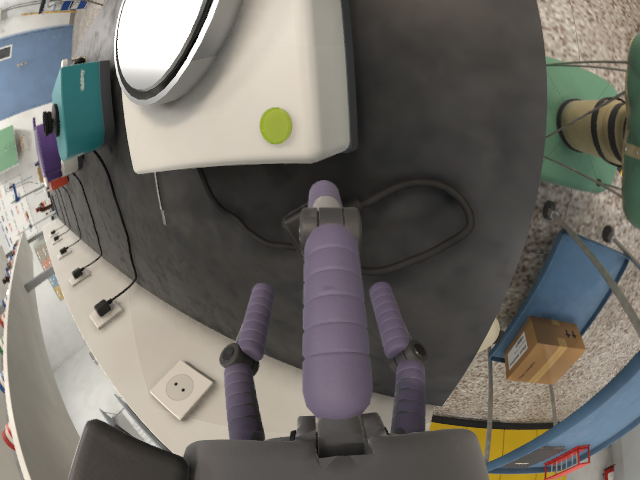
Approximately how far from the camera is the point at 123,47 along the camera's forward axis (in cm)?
10.1

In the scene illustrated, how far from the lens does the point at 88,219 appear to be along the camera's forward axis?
610mm

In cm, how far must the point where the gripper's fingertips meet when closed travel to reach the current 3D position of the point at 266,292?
3.5

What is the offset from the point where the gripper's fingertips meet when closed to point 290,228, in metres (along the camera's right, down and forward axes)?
(-0.021, -0.025, 0.034)

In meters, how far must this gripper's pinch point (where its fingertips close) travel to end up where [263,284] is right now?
0.038

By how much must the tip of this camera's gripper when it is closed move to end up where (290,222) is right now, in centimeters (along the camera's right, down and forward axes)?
(-2.1, -2.9, 3.3)

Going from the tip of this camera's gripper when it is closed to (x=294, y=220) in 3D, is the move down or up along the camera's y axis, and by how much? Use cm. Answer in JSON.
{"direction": "up", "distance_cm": 3.1}

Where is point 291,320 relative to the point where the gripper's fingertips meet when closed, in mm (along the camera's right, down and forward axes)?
(-36, 80, 157)

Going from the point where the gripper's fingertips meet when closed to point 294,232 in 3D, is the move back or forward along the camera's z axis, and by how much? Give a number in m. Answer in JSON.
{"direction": "forward", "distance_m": 0.035}

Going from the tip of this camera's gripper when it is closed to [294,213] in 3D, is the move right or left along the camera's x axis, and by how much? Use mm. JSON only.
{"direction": "left", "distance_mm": 19}

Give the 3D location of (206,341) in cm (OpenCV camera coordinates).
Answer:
(-20.6, 18.4, 39.1)

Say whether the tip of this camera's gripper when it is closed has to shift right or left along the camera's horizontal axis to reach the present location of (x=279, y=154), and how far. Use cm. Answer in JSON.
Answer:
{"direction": "left", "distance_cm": 2.1}

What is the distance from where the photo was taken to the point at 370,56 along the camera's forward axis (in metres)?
0.130

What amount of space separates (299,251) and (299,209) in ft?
0.094

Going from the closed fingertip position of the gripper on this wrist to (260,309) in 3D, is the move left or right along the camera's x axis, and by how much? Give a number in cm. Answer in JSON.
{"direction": "left", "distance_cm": 3.3}

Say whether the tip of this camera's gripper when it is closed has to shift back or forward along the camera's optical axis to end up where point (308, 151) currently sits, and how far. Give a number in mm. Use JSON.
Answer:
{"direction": "back", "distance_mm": 22}

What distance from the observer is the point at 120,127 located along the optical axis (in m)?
0.284

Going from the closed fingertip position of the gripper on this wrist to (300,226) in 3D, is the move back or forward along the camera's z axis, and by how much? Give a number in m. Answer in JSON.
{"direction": "back", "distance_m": 0.066}

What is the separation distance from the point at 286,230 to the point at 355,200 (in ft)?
0.166
